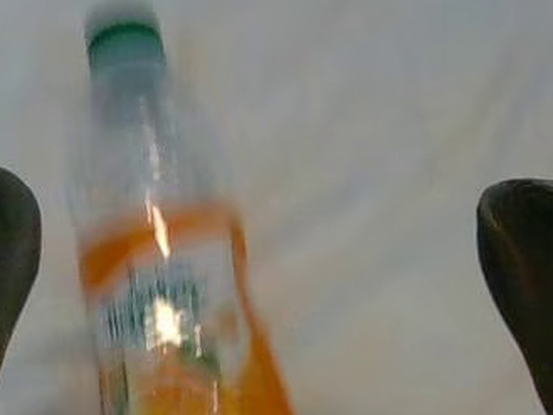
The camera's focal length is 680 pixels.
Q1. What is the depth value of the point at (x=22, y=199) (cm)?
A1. Roughly 9.5 cm.

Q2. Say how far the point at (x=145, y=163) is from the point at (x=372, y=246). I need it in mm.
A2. About 89 mm, straight-line.

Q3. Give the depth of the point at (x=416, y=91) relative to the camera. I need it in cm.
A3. 30.5 cm from the camera.

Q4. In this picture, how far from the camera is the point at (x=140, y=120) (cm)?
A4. The camera is 24.8 cm from the point at (x=140, y=120).

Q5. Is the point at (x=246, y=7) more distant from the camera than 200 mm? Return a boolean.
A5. True

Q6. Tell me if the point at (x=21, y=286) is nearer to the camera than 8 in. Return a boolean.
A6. True

